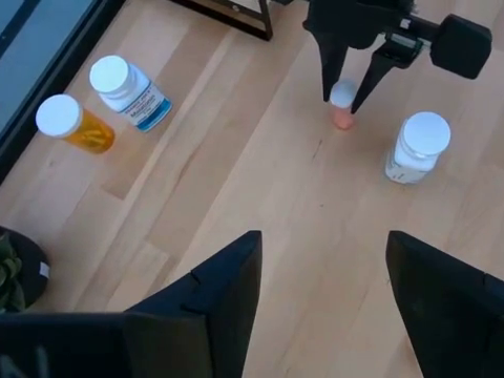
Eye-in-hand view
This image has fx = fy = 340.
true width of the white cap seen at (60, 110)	4.7 centimeters
